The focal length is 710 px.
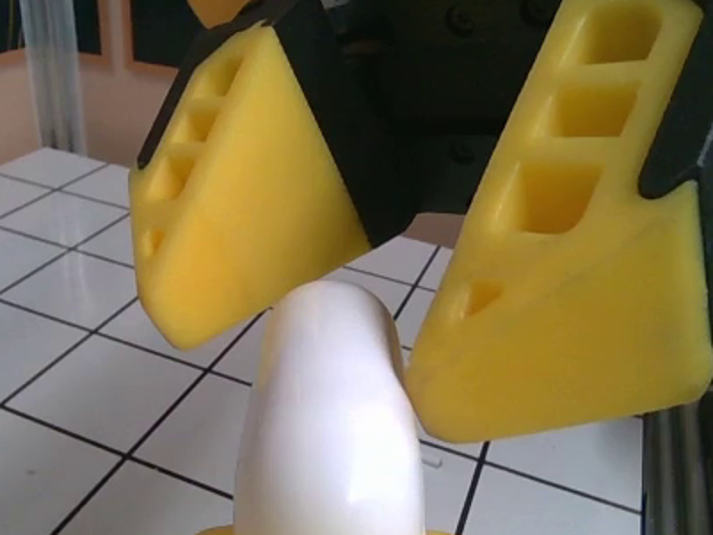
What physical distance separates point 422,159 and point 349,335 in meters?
0.092

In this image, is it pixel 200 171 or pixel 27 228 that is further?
pixel 27 228

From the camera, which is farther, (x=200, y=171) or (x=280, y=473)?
(x=200, y=171)

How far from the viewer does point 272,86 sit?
5.54 inches

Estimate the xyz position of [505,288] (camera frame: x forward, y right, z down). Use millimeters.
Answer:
(86, 18, 3)

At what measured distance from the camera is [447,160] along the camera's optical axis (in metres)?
0.168

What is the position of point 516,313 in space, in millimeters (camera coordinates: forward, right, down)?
(84, 19, 6)

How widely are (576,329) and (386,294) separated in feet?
1.769

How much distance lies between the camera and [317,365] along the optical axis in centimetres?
8.3

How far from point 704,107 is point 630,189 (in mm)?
12

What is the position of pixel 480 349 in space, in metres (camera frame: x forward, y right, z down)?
(0.086, 0.015, 0.010)

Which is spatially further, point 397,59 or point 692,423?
point 692,423

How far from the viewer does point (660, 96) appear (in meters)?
0.086

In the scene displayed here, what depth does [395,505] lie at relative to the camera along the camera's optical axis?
0.072 m

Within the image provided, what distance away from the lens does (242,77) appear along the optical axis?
0.138m

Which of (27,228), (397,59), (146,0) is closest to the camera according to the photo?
(397,59)

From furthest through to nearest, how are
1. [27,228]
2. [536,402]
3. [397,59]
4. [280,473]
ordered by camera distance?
[27,228]
[397,59]
[536,402]
[280,473]

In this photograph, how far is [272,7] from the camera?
0.487 feet

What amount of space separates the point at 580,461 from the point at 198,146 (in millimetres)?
400

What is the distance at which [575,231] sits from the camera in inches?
3.32

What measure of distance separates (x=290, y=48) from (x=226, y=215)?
0.037 meters

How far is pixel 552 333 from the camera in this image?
86mm
